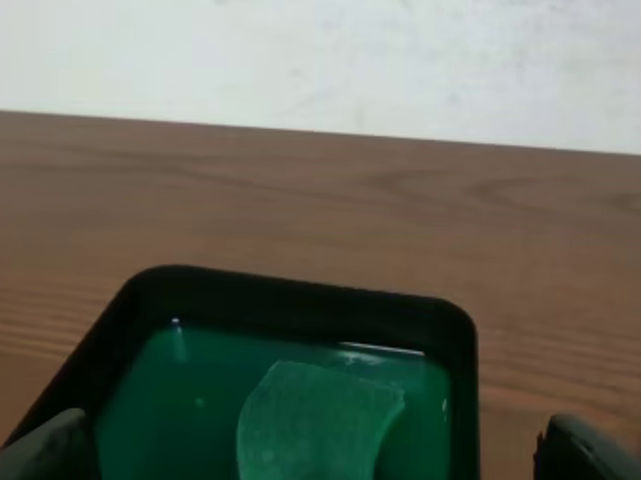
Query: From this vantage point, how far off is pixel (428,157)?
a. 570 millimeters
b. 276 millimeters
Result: a
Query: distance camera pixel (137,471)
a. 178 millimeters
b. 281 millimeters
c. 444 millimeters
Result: b
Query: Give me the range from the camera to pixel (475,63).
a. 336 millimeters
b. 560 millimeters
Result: b
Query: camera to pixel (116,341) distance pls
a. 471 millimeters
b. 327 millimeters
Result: b
